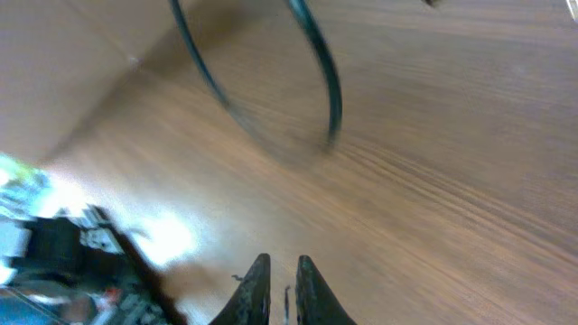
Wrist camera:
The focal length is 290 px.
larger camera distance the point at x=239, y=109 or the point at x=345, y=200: The point at x=239, y=109.
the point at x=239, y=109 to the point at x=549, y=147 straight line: 479 mm.
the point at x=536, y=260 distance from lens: 289 mm.
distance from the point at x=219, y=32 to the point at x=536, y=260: 792 mm.
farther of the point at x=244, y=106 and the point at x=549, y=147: The point at x=244, y=106.
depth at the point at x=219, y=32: 785 mm.
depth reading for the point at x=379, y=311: 320 mm.
